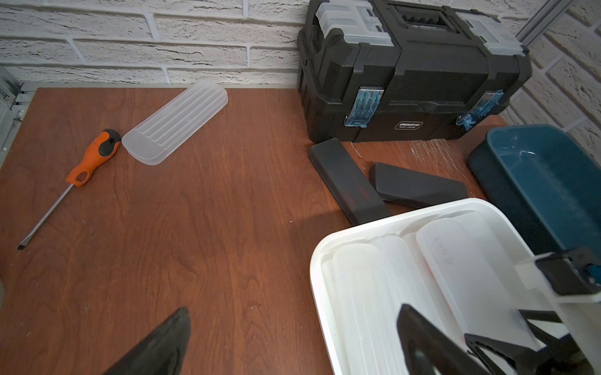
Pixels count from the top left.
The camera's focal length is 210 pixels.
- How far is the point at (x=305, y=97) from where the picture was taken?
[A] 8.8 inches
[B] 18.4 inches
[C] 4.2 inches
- [B] 18.4 inches
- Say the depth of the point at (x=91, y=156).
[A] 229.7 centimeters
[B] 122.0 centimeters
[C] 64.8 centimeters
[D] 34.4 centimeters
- [D] 34.4 centimeters
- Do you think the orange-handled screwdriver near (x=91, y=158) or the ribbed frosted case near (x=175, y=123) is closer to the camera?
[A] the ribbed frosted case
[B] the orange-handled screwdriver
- [B] the orange-handled screwdriver
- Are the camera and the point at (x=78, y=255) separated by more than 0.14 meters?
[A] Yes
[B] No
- [A] Yes
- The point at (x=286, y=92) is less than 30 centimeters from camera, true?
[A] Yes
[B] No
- [B] No
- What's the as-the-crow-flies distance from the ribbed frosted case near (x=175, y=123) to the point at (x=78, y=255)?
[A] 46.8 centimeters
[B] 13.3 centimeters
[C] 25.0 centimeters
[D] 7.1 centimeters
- [C] 25.0 centimeters
